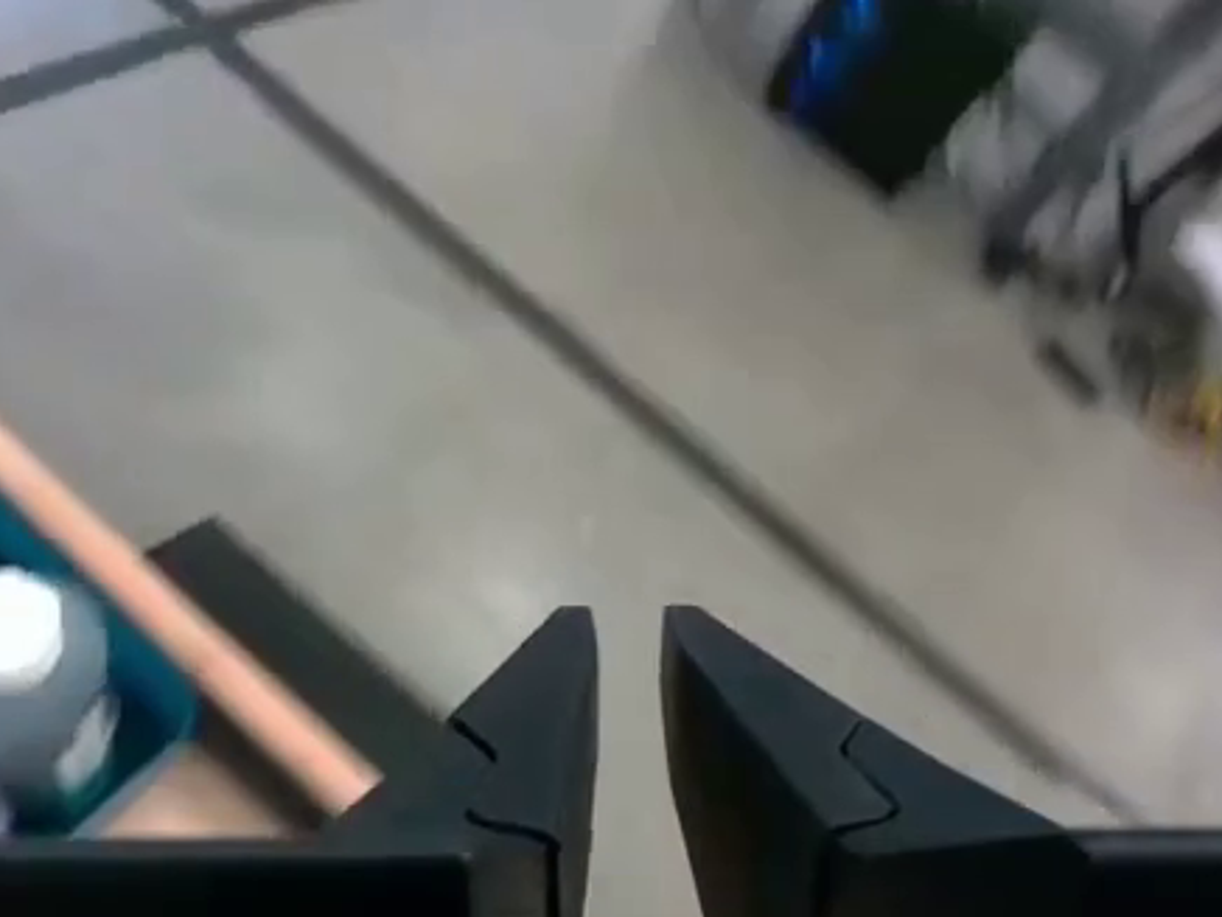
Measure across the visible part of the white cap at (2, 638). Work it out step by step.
True size ≈ 3.3 cm
Edge pixels: (2, 570), (2, 691)
Apparent size = 691 − 570 = 121 px
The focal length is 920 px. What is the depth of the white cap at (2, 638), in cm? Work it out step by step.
Distance from the camera = focal length × true size / apparent size = 920 × 3.3 / 121 = 25.1 cm
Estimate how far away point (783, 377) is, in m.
1.928
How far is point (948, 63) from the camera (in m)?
2.083
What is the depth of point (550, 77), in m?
2.155
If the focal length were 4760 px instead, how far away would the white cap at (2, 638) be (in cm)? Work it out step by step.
Distance from the camera = focal length × true size / apparent size = 4760 × 3.3 / 121 = 129.8 cm
